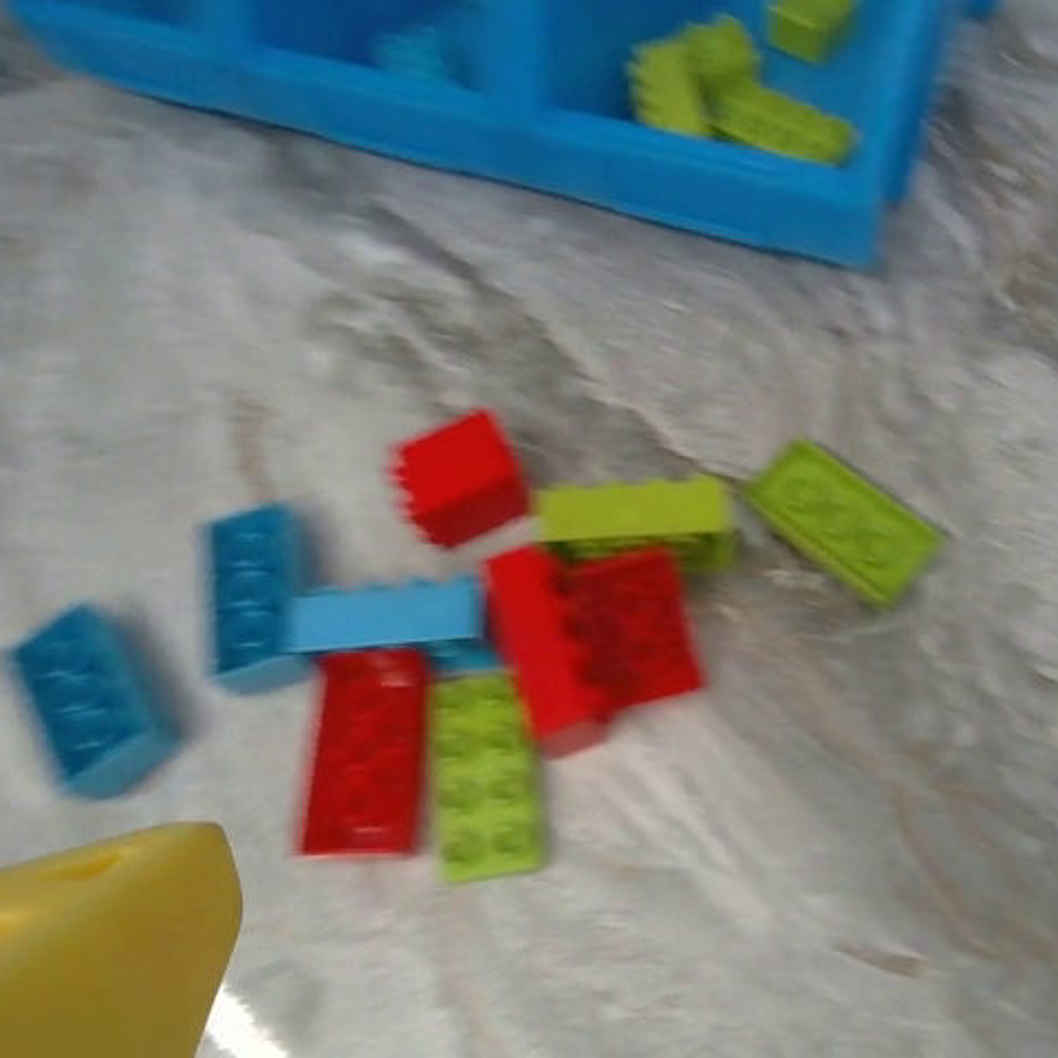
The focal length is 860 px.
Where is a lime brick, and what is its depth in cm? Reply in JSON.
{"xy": [818, 505], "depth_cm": 30.3}
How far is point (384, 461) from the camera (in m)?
0.346
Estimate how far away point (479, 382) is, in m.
0.358
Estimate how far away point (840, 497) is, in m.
0.302
